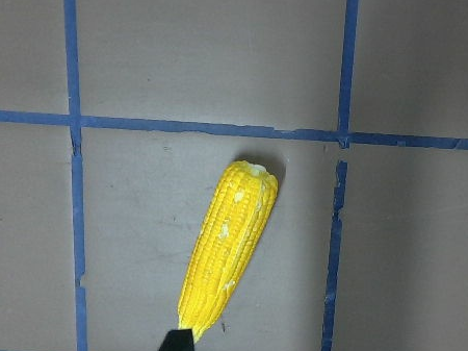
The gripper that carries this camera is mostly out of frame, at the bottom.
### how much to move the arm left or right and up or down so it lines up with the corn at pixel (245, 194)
left by 0.059m / up by 0.007m

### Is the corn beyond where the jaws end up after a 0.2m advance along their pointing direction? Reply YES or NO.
YES

